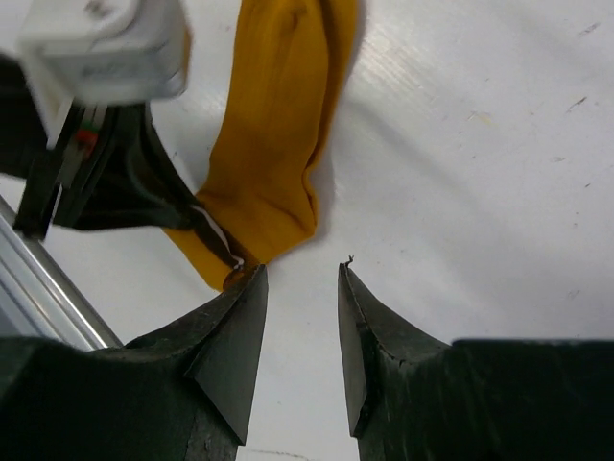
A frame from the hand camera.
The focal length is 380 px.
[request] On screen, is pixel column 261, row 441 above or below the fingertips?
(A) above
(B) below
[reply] (B) below
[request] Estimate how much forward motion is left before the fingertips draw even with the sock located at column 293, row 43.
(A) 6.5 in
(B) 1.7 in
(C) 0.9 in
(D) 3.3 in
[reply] (A) 6.5 in
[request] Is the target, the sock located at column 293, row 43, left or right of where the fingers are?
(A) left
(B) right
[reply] (A) left
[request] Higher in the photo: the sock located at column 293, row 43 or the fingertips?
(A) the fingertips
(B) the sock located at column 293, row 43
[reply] (B) the sock located at column 293, row 43
